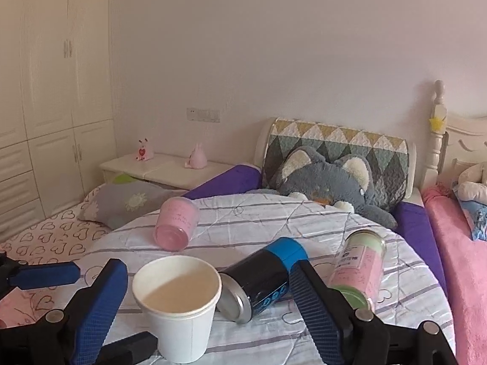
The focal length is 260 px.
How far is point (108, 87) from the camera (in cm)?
194.0
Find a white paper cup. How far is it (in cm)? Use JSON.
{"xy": [178, 290], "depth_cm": 23.0}
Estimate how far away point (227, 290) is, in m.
0.254
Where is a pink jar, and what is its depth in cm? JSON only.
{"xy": [178, 218], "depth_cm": 38.6}
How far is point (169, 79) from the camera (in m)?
1.609
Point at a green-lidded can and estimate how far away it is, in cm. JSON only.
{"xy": [359, 269], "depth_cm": 23.7}
